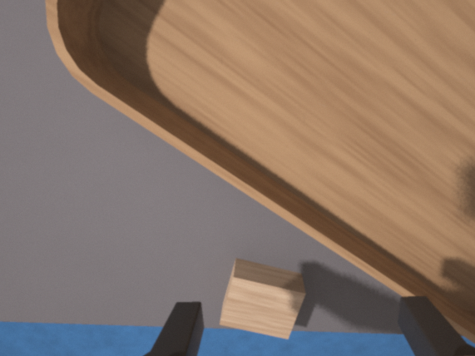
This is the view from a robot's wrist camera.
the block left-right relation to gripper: Left
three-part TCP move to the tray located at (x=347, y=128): 1.2 inches right, 2.2 inches up, 3.1 inches forward
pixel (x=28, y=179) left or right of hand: Left
